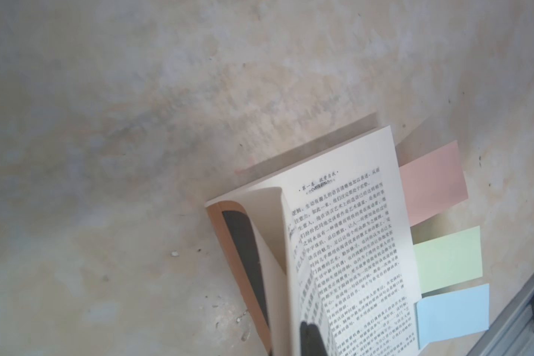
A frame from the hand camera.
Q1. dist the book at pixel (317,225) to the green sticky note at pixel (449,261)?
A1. That's roughly 16.3cm.

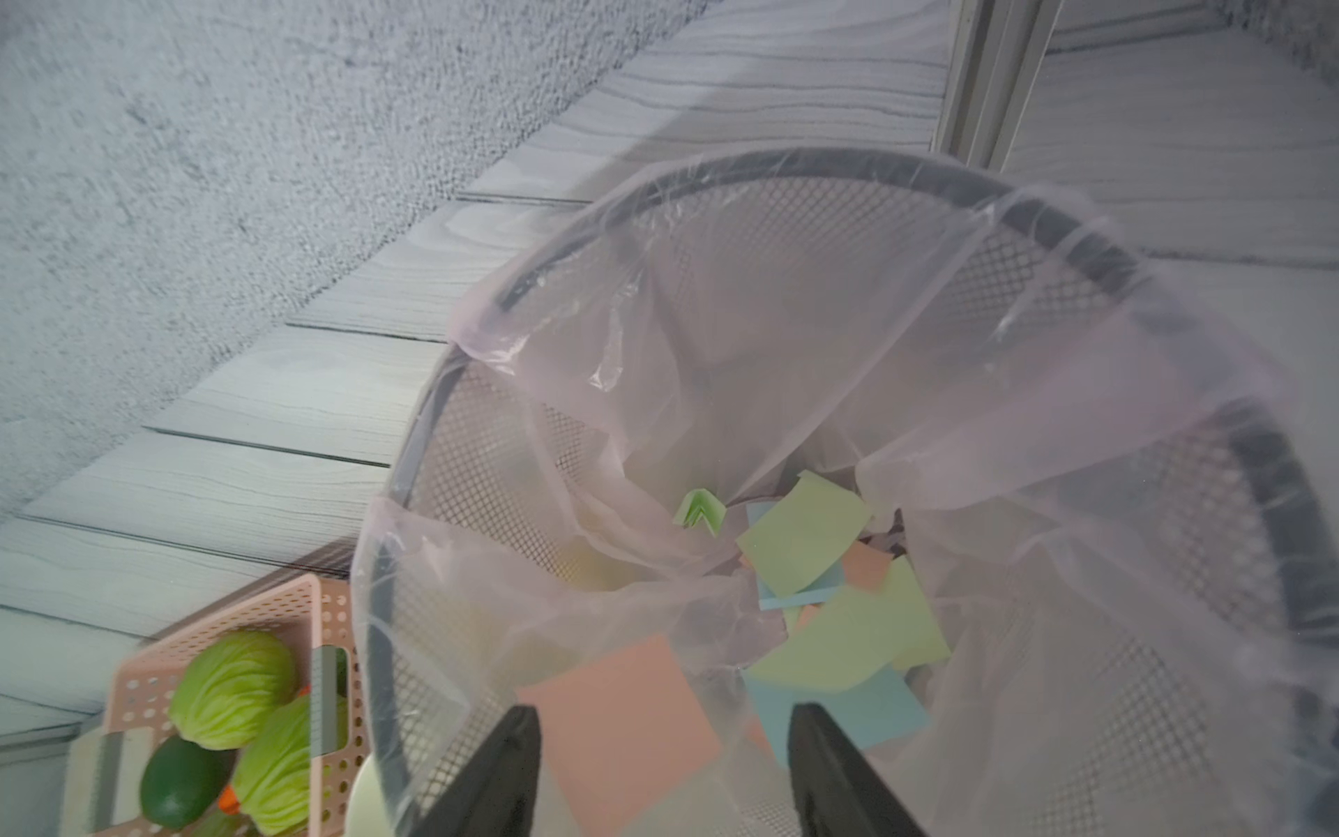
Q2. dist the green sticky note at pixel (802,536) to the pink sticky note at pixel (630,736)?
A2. That's roughly 15.2cm.

